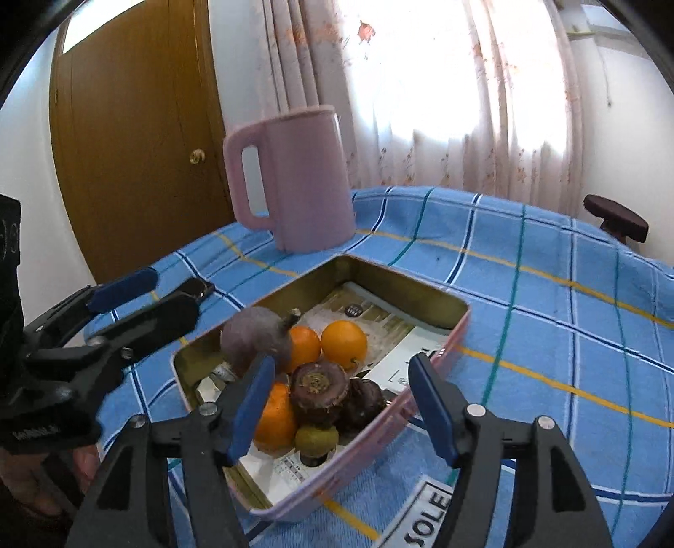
Q1. Estimate the distance from the camera to the dark brown fruit @ x=320, y=392.
A1. 14.0 cm

Q2. Does the pink-rimmed metal tin @ x=442, y=295 lie beyond 40 cm of the camera? (Y/N)
A2. N

Q3. The stem @ x=291, y=319 and the small green fruit @ x=316, y=439: distance?
A3. 7.7 cm

Q4. I need the actual distance from the dark brown fruit @ x=320, y=392 to the pink kettle @ x=295, y=181, not the on-screen one.
A4. 29.2 cm

